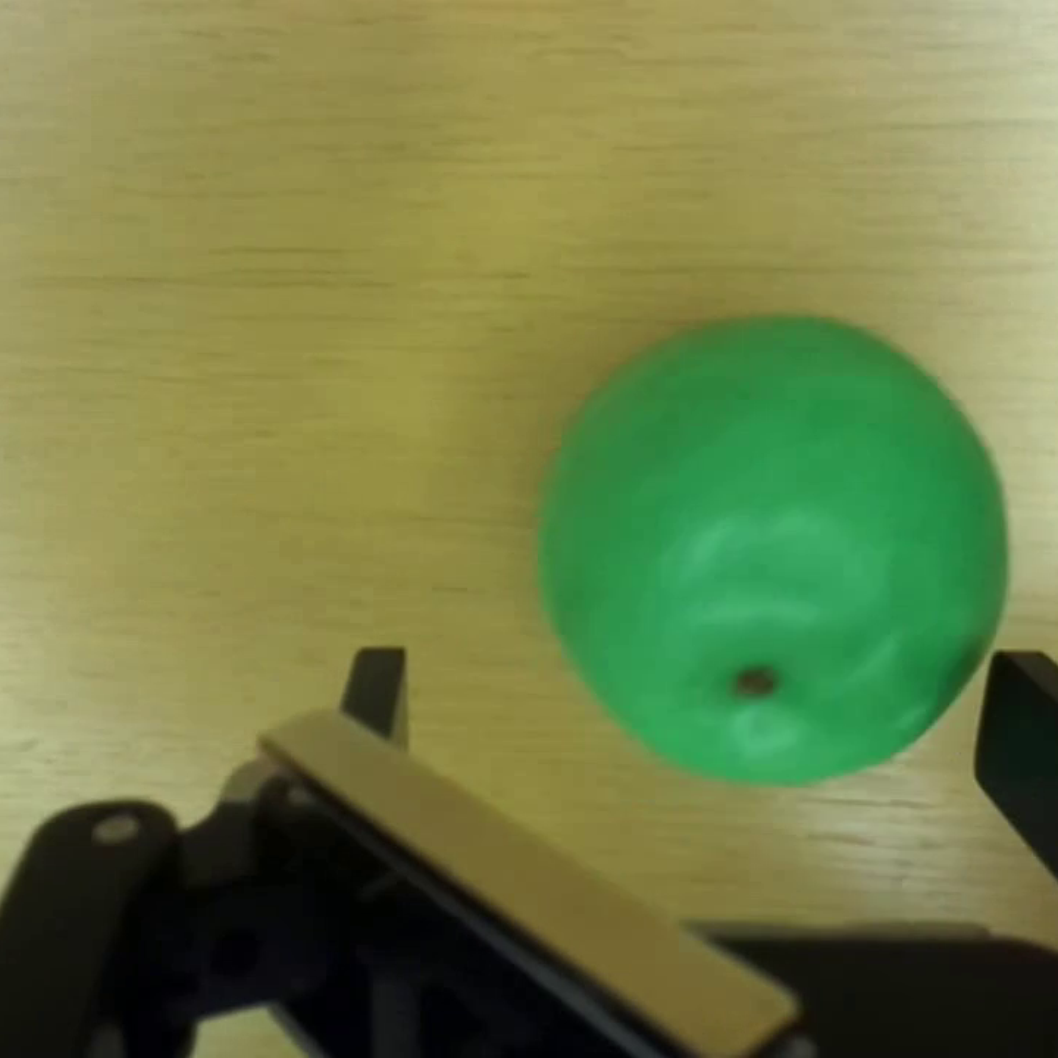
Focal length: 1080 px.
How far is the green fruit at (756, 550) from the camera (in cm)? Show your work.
True size ≈ 7.4 cm
Endpoints: (541, 550), (1007, 550)
Size in the image = 1007 - 541 = 466 px
Depth = focal length * true size / size in the image = 1080 * 7.4 / 466 = 17.2 cm
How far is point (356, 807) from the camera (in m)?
0.11
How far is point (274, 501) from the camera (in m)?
0.24
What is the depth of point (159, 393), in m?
0.24
